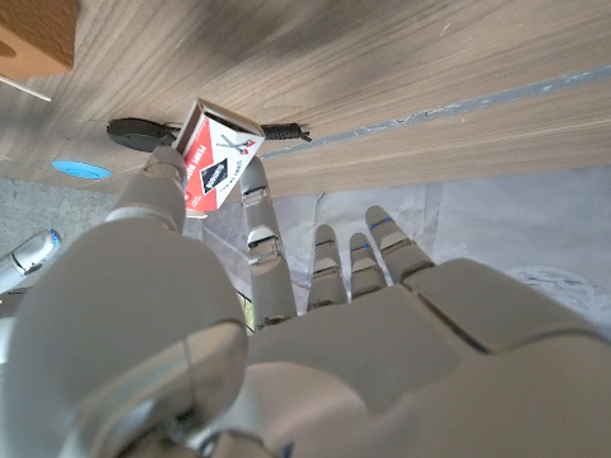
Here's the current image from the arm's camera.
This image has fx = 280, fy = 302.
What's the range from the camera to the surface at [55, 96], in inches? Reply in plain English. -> The distance between the lens and the surface at [55, 96] is 9.7 inches.
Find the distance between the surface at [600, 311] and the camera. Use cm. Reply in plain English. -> From the viewpoint of this photo, the surface at [600, 311] is 38.8 centimetres away.
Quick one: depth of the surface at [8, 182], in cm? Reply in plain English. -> In camera coordinates, the surface at [8, 182] has a depth of 63.1 centimetres.
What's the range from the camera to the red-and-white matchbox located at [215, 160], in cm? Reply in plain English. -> The distance from the camera to the red-and-white matchbox located at [215, 160] is 13.3 centimetres.
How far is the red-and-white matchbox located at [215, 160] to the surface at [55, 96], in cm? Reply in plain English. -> Going straight from the red-and-white matchbox located at [215, 160] to the surface at [55, 96] covers 23.8 centimetres.
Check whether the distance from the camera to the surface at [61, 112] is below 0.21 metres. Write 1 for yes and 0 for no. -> 0
